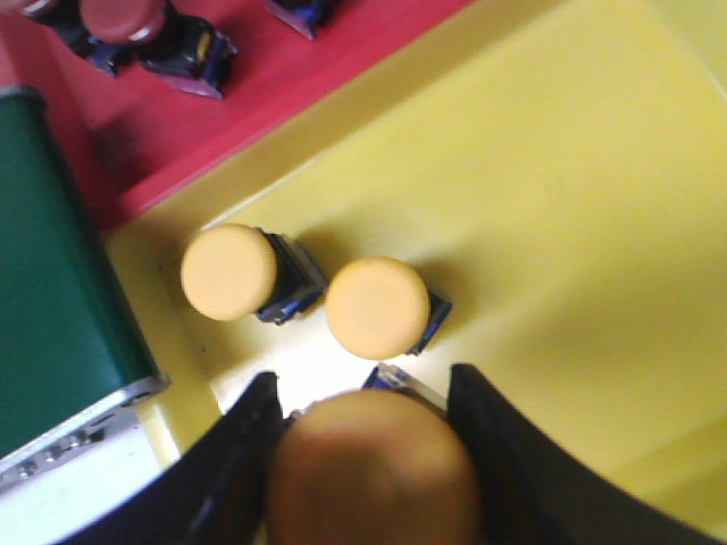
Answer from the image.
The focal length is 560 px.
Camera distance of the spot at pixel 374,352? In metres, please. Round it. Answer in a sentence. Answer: From the lens, the spot at pixel 374,352 is about 0.20 m away.
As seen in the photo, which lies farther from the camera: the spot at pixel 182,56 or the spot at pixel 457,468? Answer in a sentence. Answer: Of the spot at pixel 182,56 and the spot at pixel 457,468, the one farther from the camera is the spot at pixel 182,56.
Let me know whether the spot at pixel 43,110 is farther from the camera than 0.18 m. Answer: yes
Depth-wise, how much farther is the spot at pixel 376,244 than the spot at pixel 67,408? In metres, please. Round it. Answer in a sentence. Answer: The depth gap between the spot at pixel 67,408 and the farther spot at pixel 376,244 is 0.05 m.
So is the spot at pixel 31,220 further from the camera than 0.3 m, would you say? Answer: no
